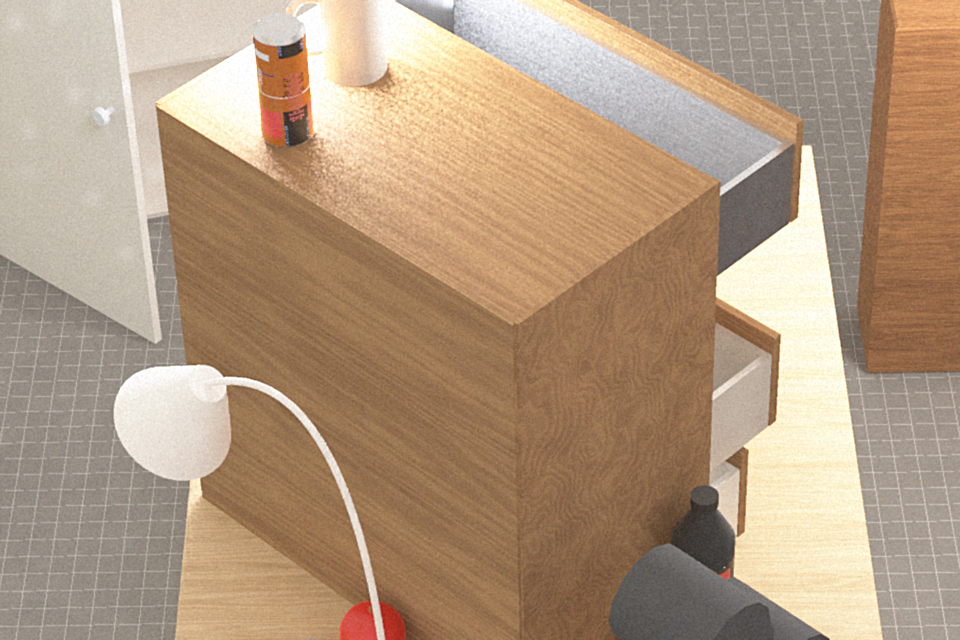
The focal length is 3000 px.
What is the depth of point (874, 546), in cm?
425.0
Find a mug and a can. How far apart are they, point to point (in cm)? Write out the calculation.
Mug: at (350, 39), depth ≈ 305.1 cm
Can: at (283, 80), depth ≈ 295.4 cm
Difference in the image plane ≈ 7.9 cm
Depth difference = 305.1 - 295.4 = 9.7 cm
Distance = sqrt(difference in the image plane^2 + depth difference^2) = sqrt(7.9^2 + 9.7^2) = 12.5 cm
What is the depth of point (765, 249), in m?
3.754
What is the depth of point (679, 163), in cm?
298.1
